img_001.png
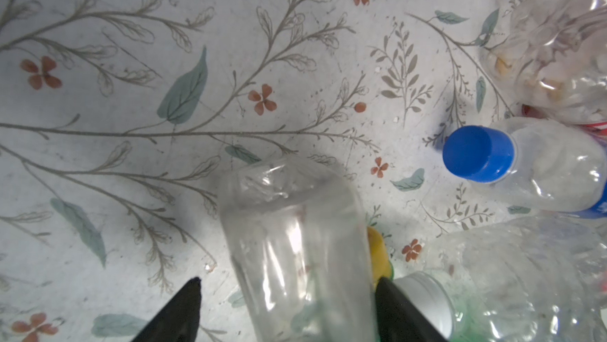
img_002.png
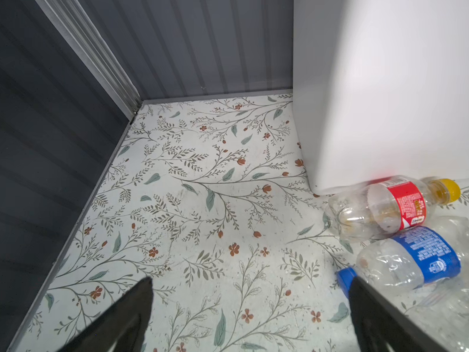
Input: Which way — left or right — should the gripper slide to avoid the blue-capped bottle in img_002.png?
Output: left
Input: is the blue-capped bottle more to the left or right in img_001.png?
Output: right
